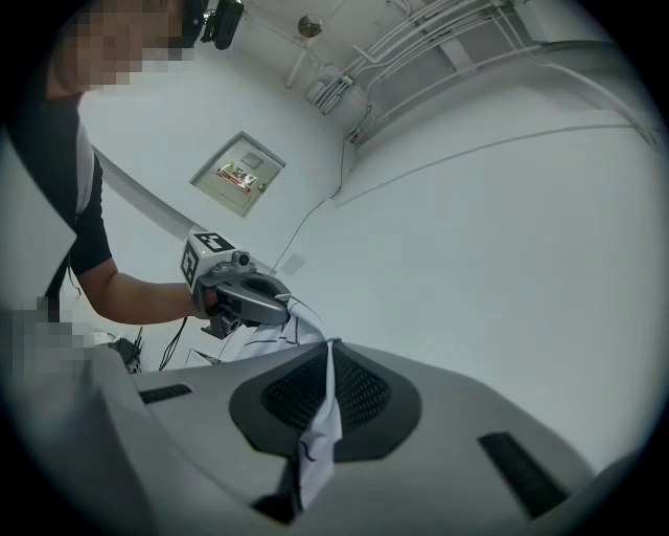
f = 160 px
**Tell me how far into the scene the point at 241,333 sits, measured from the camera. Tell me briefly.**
Around 94.9 cm.

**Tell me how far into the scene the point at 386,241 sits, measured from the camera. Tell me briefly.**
Around 55.6 cm.

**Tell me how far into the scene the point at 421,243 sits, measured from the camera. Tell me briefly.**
Around 43.2 cm.

